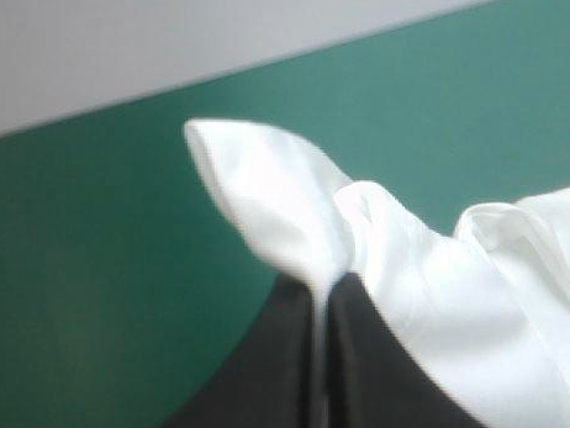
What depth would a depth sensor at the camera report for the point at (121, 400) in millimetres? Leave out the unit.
498
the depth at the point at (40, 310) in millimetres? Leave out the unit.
547
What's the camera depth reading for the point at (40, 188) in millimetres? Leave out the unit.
609
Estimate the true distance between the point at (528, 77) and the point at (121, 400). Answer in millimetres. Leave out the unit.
463
